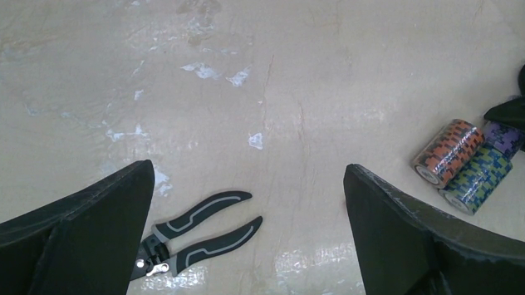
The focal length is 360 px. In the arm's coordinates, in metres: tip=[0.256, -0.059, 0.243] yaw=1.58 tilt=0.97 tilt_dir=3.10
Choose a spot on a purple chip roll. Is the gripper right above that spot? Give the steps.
Purple chip roll: at (507, 137)
Spot straight below the gripper: (241, 160)
Offset right in the image ≈ 0.277 m
Offset up in the image ≈ 0.026 m
Image right, in the arm's axes = (cos(yaw), sin(yaw)) = (cos(1.58), sin(1.58)) = (-0.009, 1.000)
Image up, in the arm's axes = (-sin(yaw), cos(yaw)) = (-1.000, -0.009)
Move = offset right × image right + offset up × image up = 0.277 × (-0.009, 1.000) + 0.026 × (-1.000, -0.009) = (-0.028, 0.277) m
Goal = tip + move = (0.256, -0.059) + (-0.028, 0.277) = (0.228, 0.218) m
Distance to move = √((-0.028)² + 0.277²) = 0.278 m
Lined up (within 0.02 m)? 0.278 ≥ 0.02, so no
